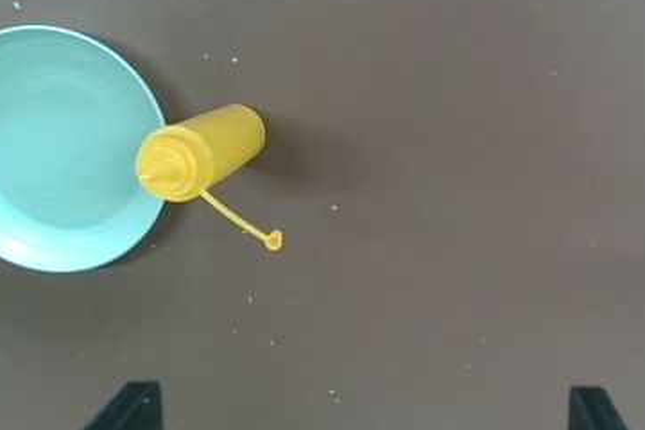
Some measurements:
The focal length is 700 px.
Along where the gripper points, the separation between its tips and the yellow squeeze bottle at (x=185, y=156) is 0.254 metres.
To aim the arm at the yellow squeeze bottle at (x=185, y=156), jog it 0.126 metres left and 0.027 metres up.
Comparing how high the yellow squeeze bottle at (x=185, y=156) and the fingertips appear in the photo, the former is higher.
